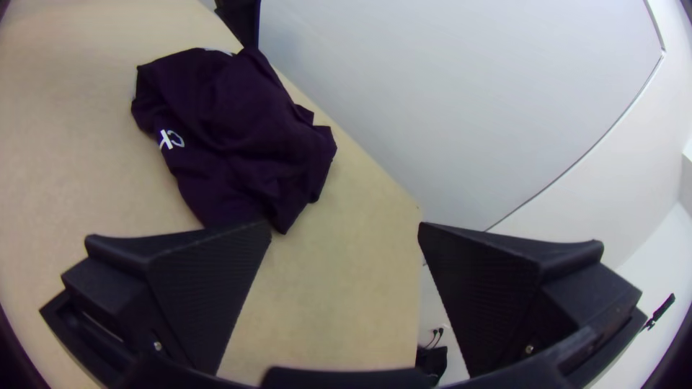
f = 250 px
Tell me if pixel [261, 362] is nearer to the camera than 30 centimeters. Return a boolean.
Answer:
true
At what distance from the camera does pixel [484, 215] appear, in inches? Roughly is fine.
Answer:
around 28 inches
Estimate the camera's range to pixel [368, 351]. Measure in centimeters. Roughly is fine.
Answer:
around 25 centimeters
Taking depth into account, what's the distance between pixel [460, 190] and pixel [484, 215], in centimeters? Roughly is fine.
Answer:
around 14 centimeters
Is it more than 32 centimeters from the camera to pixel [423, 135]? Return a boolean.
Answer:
true
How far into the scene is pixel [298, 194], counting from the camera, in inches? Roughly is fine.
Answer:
around 12 inches
